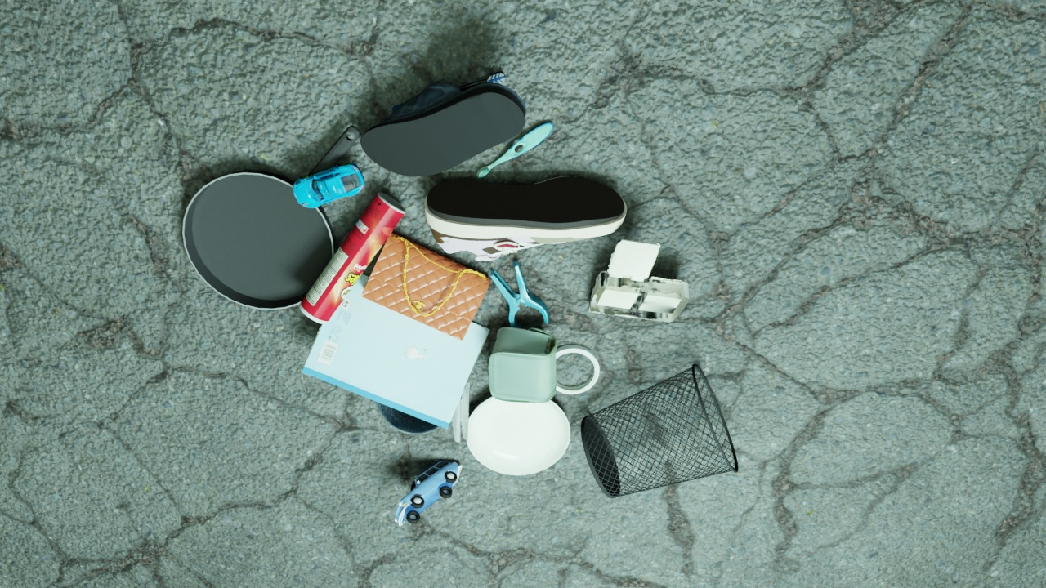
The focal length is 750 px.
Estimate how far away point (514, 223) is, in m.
1.062
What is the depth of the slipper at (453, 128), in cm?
103.5
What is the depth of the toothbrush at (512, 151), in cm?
109.5
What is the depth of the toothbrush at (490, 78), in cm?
105.8
